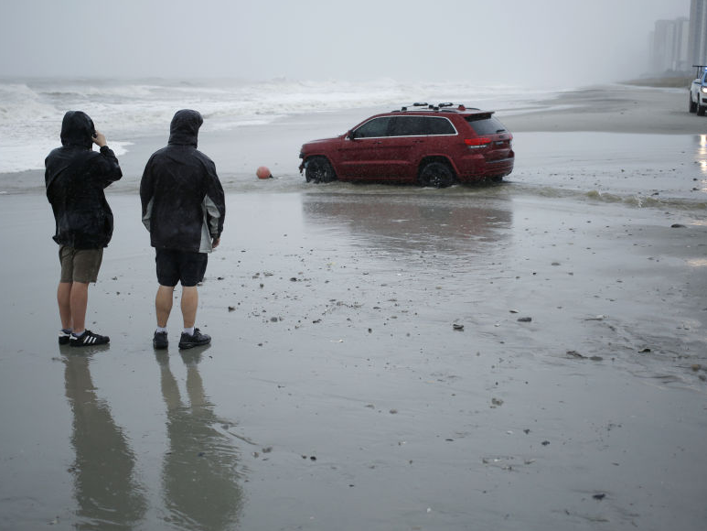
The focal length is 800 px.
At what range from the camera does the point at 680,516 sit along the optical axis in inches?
155

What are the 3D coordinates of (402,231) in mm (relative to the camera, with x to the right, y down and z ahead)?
(722, -503, 11648)

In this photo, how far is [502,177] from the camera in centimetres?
1651

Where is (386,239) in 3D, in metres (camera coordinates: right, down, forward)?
(0.46, -0.36, 11.02)

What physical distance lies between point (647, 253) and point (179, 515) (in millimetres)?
7385

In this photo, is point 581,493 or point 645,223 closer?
point 581,493

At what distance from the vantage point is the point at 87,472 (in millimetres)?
4460

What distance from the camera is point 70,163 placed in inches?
252

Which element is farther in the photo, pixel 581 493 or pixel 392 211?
pixel 392 211

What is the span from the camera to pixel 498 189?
15.5 meters

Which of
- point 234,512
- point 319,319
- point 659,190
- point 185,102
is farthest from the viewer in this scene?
point 185,102

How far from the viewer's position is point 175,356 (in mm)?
6435

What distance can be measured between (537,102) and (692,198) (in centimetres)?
4701

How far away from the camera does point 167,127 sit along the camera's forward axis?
36.4m

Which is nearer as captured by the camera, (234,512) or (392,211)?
(234,512)

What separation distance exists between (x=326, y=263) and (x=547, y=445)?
518 centimetres

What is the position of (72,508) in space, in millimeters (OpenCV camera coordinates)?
(-1435, 1240, 4075)

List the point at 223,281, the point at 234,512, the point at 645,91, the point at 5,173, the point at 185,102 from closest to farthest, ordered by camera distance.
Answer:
the point at 234,512
the point at 223,281
the point at 5,173
the point at 185,102
the point at 645,91

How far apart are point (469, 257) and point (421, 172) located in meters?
6.75

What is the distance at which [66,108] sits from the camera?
53.4 metres

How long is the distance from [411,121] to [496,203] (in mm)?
3246

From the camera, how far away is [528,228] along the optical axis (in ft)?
38.1

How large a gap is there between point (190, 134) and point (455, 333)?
2767 millimetres
